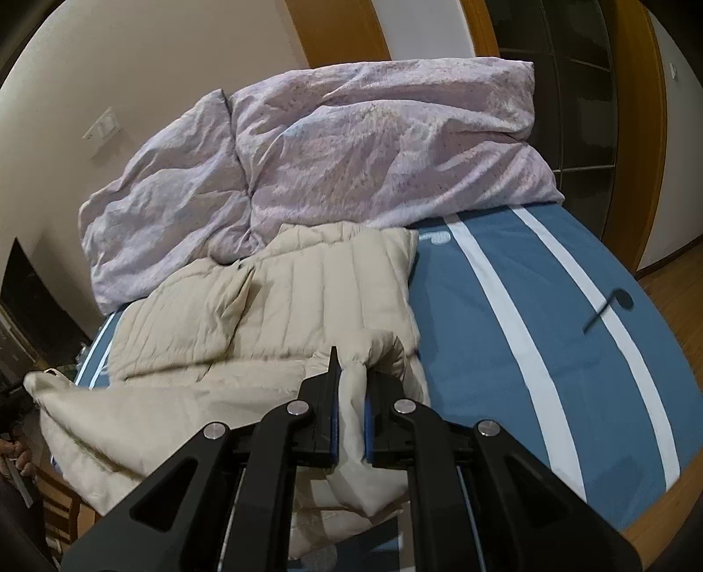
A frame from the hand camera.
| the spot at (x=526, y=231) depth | 13.9 inches |
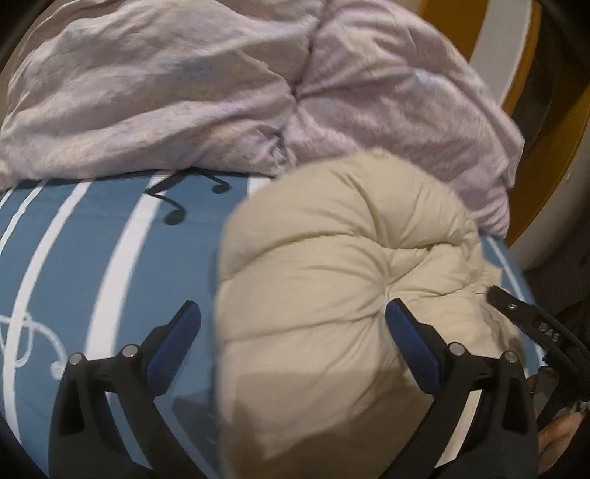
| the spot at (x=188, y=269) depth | 7.2 inches |
